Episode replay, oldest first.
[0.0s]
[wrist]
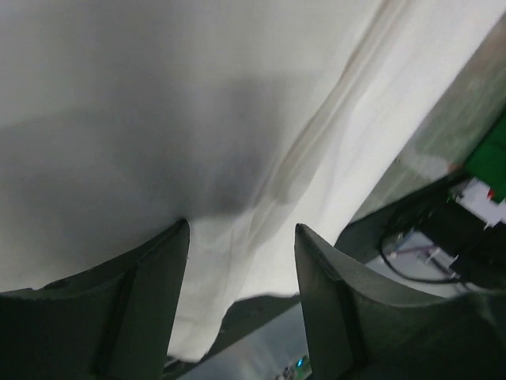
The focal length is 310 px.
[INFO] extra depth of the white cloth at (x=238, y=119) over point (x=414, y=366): 3.2 inches
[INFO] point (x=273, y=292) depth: 10.2 inches
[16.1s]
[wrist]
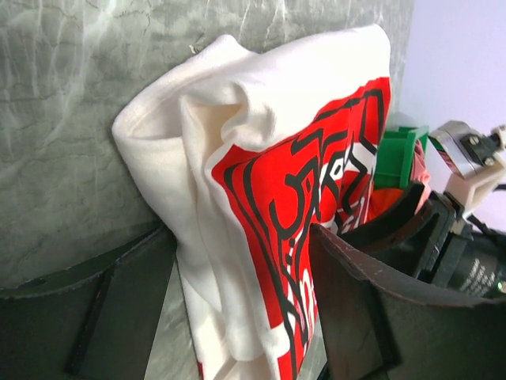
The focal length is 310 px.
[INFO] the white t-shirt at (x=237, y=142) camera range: 4.7 inches
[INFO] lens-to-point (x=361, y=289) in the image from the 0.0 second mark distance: 2.9 inches
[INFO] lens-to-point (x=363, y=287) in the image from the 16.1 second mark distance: 3.0 inches
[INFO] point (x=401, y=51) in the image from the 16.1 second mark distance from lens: 22.0 inches
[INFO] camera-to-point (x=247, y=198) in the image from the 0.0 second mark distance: 6.4 inches
